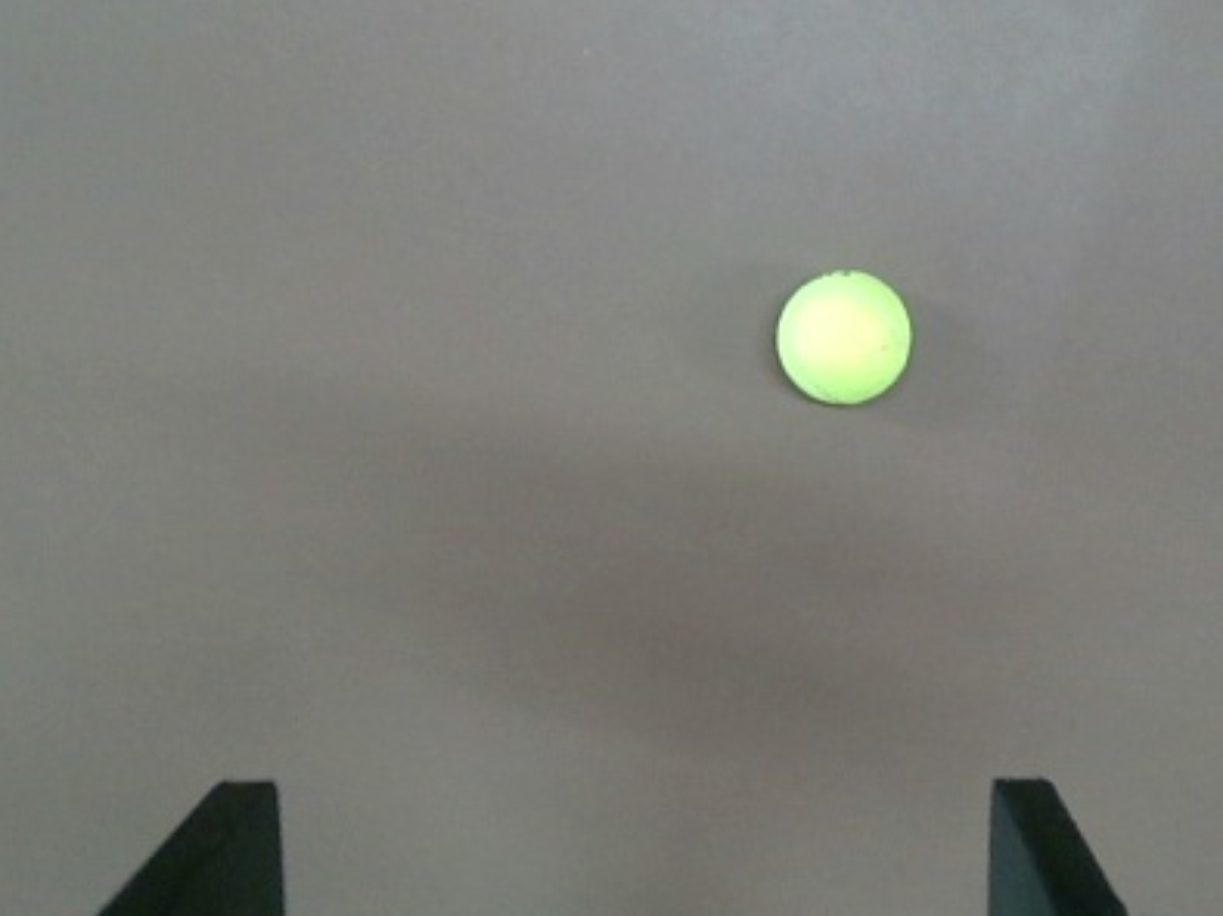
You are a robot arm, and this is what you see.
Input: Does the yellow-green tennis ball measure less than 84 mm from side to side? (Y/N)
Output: Y
